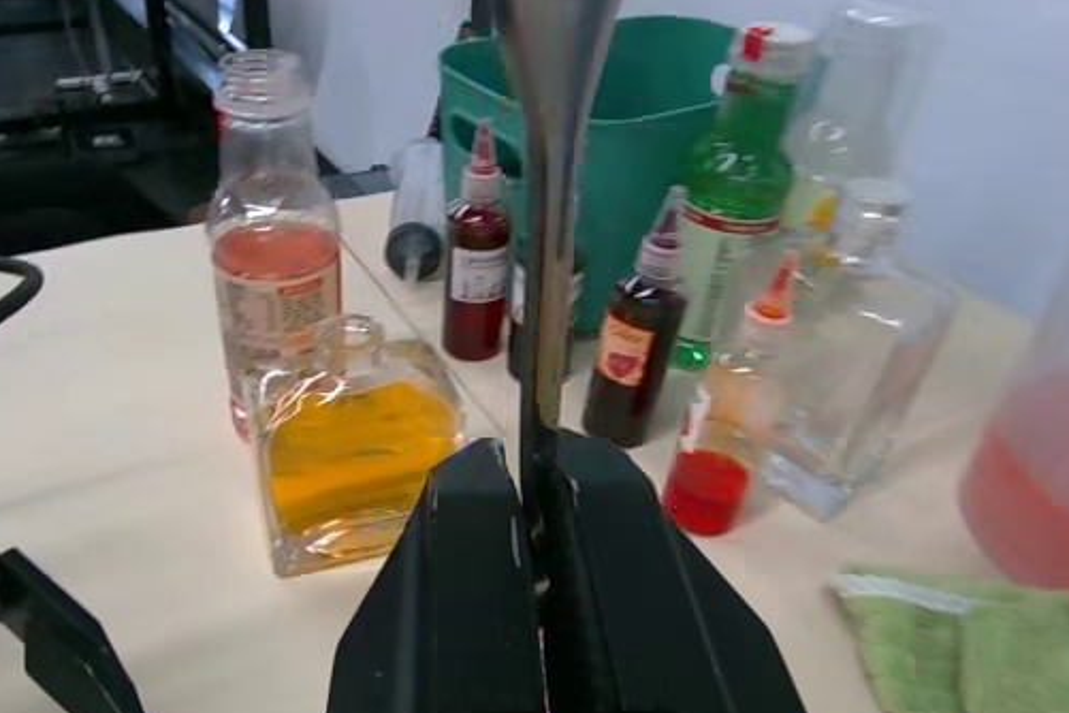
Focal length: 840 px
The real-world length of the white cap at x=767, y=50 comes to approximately 39 millimetres.
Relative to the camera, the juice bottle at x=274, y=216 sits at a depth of 372 millimetres.
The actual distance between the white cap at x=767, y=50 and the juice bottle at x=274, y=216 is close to 258 millimetres.
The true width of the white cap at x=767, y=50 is 27 millimetres.
